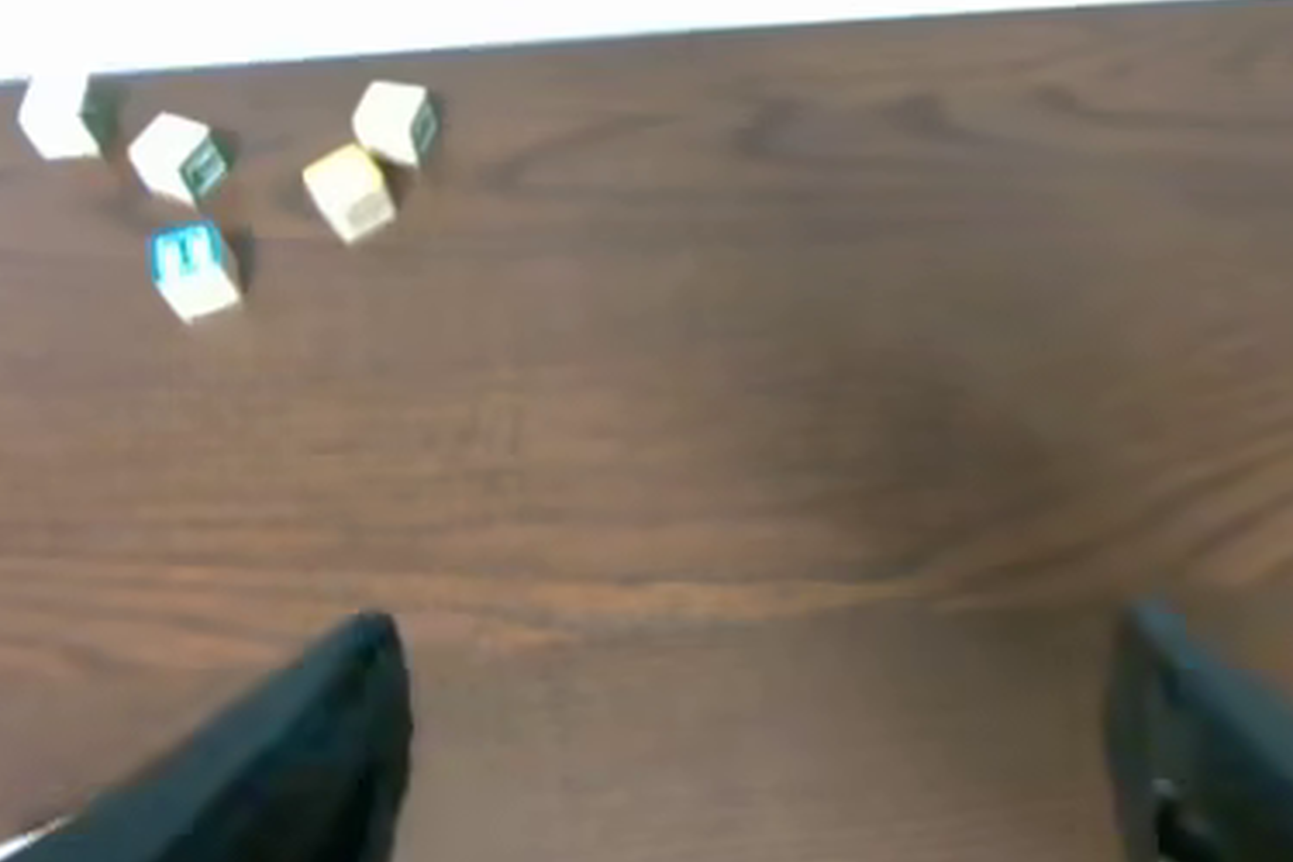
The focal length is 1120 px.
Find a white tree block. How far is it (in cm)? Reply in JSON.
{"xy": [349, 194], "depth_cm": 54.8}
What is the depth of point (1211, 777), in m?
0.074
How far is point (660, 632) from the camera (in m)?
0.446
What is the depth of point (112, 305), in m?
0.544
